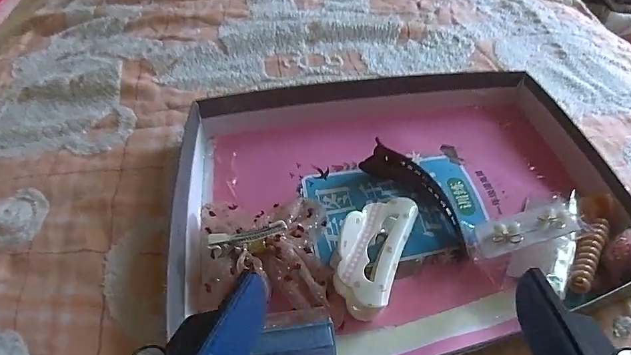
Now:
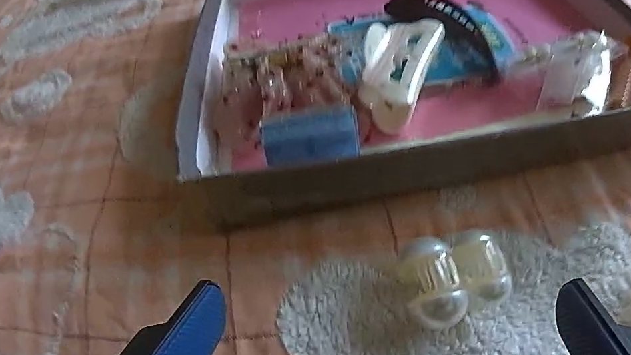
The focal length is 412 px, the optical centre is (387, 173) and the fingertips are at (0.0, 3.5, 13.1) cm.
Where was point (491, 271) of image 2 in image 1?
out of view
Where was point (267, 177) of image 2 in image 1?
out of view
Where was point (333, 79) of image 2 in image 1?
[310, 269]
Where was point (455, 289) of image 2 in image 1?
out of view
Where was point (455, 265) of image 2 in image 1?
out of view
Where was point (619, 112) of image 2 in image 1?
[578, 303]
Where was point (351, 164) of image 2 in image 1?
out of view
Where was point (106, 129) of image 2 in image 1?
[90, 281]
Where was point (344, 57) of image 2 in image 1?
[319, 228]
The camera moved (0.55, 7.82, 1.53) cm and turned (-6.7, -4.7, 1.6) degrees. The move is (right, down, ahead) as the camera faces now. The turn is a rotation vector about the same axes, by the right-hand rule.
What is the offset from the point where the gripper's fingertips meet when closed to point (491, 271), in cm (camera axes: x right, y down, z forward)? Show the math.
Match in image 1: out of view, so can't triangulate
Estimated depth ~ 15.6 cm
Right of the camera ~ 4.1 cm
Down from the camera ~ 3.9 cm
From the fingertips = (right, down, depth) - fingertips = (4.1, 3.9, 15.6) - (0.0, 3.5, 13.1) = (4.1, 0.4, 2.5) cm
Would the fingertips close on that exact spot? no
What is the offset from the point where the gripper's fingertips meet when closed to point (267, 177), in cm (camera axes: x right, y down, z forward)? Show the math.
Match in image 1: out of view, so can't triangulate
Estimated depth ~ 16.0 cm
Right of the camera = (x - centre x) * depth / focal length = (267 - 387) * 16.0 / 412 = -4.7 cm
Down from the camera = (y - centre y) * depth / focal length = (177 - 173) * 16.0 / 412 = 0.2 cm
From the fingertips = (right, down, depth) - fingertips = (-4.7, 0.2, 16.0) - (0.0, 3.5, 13.1) = (-4.7, -3.3, 2.9) cm
Would the fingertips close on that exact spot? no
